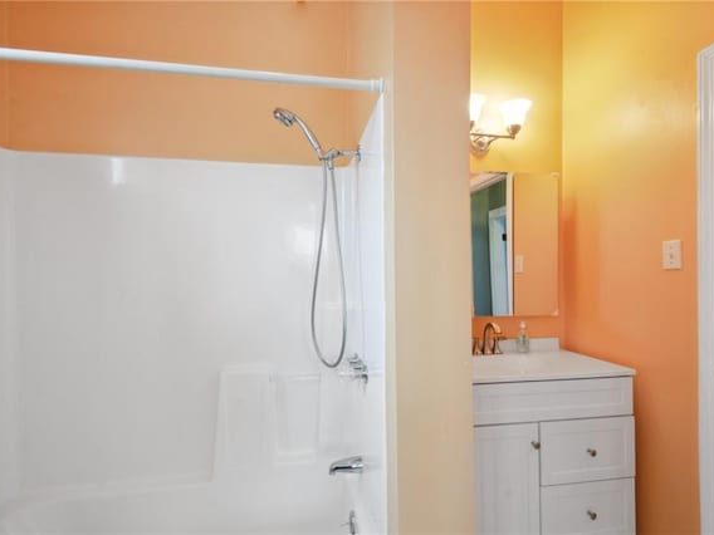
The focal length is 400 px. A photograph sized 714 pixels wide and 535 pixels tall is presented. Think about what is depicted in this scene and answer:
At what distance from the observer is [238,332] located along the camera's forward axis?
180 cm

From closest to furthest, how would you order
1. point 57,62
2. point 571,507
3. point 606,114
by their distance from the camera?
point 57,62
point 571,507
point 606,114

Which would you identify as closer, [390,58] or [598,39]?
[390,58]

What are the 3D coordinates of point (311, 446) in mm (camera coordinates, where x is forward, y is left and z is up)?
(1815, 204, -800)

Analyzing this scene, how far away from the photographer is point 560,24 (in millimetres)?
2103

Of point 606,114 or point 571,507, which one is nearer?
point 571,507

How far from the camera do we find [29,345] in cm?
166

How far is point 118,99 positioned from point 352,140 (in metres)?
1.01

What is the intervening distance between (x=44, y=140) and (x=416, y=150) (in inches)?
63.0

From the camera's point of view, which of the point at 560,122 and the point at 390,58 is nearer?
the point at 390,58

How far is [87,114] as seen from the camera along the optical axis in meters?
1.73

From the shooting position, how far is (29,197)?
1659mm

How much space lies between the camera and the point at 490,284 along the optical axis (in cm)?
201

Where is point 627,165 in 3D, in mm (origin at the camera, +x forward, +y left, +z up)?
(1728, -1179, 446)

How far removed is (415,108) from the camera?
1049 millimetres

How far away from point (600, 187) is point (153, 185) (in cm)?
202

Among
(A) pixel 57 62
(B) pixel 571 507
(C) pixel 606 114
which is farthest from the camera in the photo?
(C) pixel 606 114

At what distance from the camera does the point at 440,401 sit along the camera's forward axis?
3.46ft

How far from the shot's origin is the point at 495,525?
152cm

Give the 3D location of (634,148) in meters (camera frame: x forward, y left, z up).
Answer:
(1.69, -1.18, 0.51)

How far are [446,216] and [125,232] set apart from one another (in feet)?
4.51

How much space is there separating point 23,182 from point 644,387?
2664mm

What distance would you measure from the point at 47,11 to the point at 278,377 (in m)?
1.82
